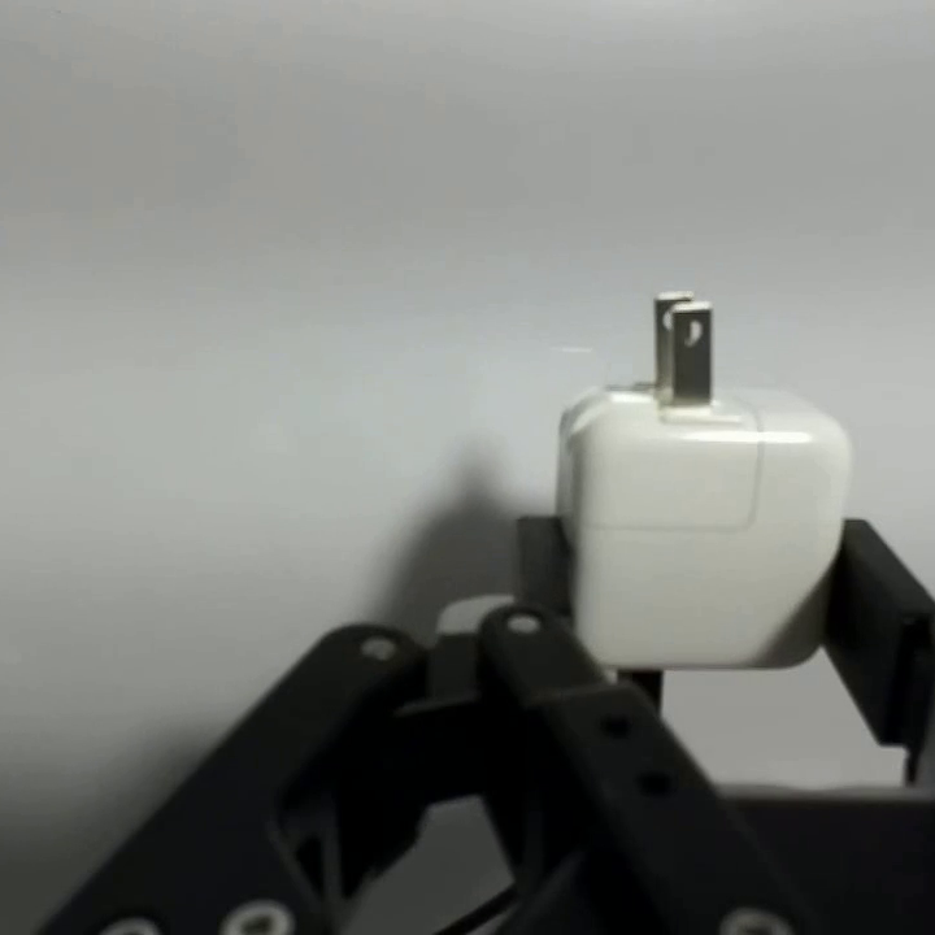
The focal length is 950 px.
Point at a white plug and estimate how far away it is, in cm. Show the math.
Position in the image: (704, 475)
Edges: (557, 480), (848, 480)
Size in pixels = 848 - 557 = 291 px
True size ~ 4.6 cm
Depth = focal length * true size / size in pixels = 950 * 4.6 / 291 = 15.0 cm
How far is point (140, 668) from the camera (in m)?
0.233
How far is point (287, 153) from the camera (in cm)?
22.0
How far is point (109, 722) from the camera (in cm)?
23.3
